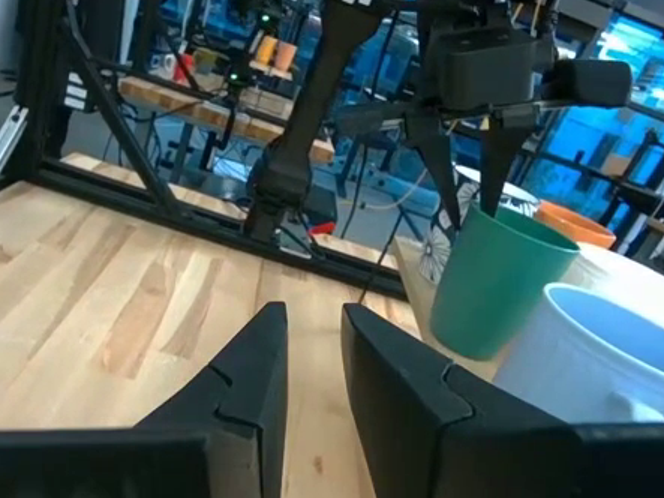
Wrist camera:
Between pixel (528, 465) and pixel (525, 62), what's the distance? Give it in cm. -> 27.7 centimeters
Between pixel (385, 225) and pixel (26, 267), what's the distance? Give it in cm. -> 371.7 centimeters
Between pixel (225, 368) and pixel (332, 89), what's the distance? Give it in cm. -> 59.0 centimeters
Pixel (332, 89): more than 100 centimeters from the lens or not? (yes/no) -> no
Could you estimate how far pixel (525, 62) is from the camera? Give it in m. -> 0.279 meters
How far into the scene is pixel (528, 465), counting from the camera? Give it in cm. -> 4.7 centimeters
